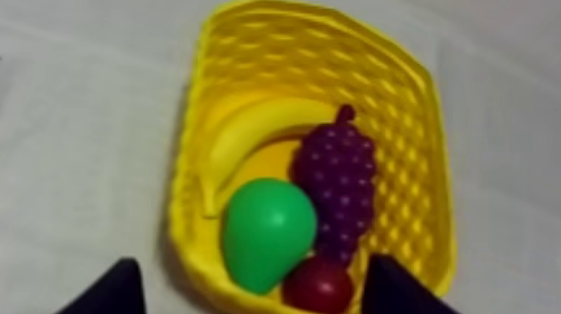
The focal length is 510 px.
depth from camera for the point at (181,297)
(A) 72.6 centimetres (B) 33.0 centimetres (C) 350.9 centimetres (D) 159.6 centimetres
B
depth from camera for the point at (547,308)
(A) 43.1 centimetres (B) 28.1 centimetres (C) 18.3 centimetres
A
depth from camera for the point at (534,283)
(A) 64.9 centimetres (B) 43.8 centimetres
B
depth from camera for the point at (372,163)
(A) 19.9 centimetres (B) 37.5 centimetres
B
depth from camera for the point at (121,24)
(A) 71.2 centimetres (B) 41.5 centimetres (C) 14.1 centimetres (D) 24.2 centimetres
B
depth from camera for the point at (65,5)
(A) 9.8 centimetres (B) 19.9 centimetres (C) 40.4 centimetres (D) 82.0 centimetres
C
